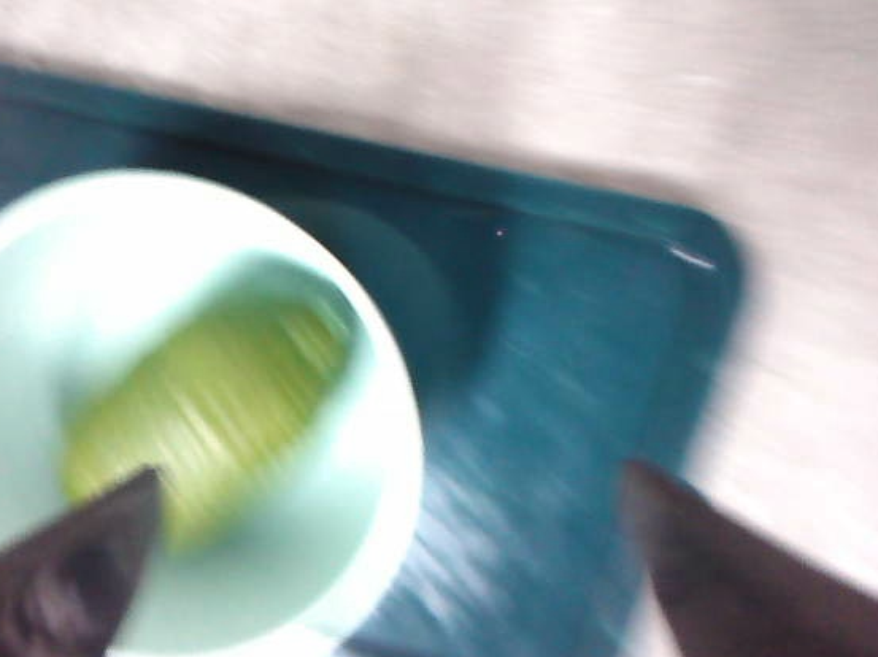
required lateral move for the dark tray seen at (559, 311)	Right.
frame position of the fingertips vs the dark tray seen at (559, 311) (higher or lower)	Lower.
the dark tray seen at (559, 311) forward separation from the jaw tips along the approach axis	3.2 in.
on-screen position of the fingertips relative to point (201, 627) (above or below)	Above.
